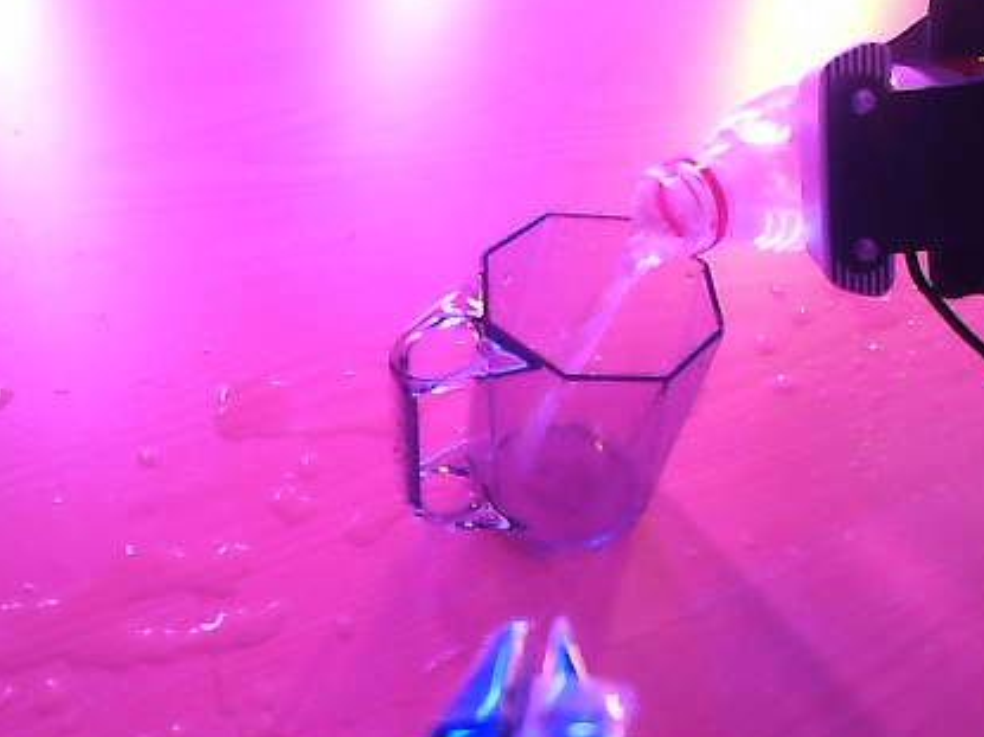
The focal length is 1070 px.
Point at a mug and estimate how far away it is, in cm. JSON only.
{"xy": [551, 377], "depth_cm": 31.8}
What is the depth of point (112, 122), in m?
0.534
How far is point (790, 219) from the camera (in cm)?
34.9
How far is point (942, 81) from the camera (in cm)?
33.2
